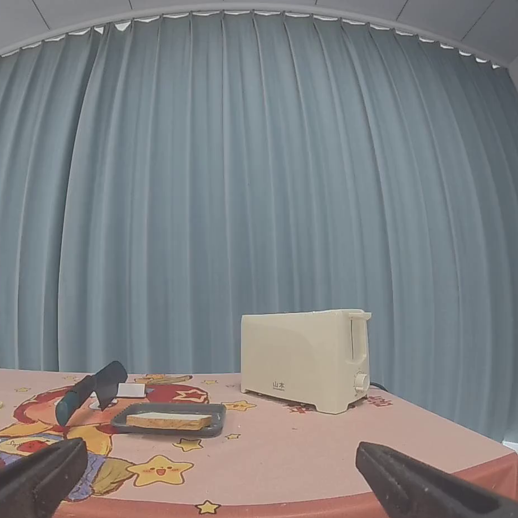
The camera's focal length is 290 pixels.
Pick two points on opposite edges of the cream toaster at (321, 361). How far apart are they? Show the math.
Real span ≈ 23.8 cm
Edges: (240, 361), (368, 361)
Span in the image = 368 - 240 = 128 px
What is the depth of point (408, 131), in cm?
133.0
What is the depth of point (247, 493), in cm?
22.6
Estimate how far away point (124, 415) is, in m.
0.397
